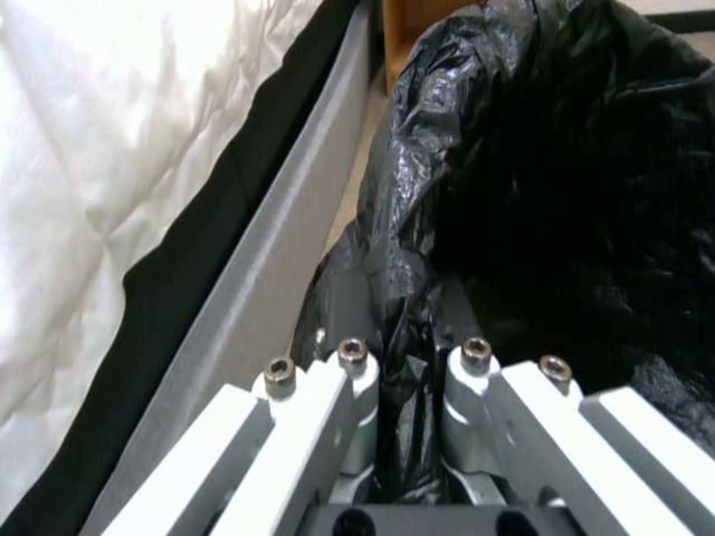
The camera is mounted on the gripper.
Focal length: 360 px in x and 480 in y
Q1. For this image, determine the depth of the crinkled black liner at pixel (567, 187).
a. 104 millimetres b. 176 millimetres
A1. b.

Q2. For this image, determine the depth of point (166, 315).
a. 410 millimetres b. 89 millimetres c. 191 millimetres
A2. a.

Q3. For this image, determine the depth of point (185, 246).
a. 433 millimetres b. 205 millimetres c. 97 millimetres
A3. a.

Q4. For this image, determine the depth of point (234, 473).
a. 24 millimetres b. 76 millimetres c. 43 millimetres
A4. b.

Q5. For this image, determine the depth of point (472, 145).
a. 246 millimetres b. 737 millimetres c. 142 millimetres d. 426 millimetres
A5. c.

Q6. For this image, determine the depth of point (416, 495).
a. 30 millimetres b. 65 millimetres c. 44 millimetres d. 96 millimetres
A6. d.

